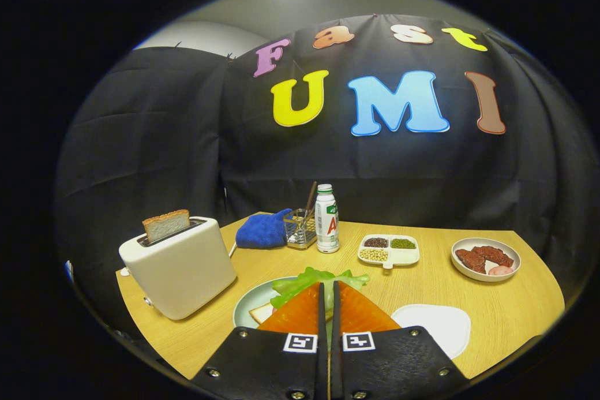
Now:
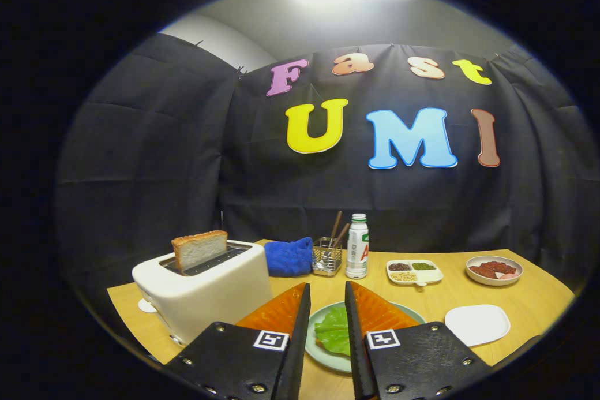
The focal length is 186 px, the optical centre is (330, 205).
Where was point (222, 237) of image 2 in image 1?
[184, 215]
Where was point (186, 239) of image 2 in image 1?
[152, 219]
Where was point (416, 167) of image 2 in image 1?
[402, 132]
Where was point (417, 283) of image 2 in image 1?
[384, 264]
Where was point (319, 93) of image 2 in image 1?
[302, 68]
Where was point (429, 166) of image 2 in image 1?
[417, 131]
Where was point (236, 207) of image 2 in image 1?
[235, 183]
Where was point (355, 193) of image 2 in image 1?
[339, 162]
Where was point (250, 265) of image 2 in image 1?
[202, 238]
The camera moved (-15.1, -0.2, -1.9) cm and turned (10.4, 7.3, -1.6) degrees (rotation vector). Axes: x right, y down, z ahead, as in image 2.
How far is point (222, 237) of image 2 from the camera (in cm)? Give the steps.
In image 1: (184, 215)
Lens distortion: too large to triangulate
Depth ≈ 25.2 cm
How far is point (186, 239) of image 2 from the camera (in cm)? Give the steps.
In image 1: (152, 219)
Lens distortion: too large to triangulate
Depth ≈ 18.4 cm
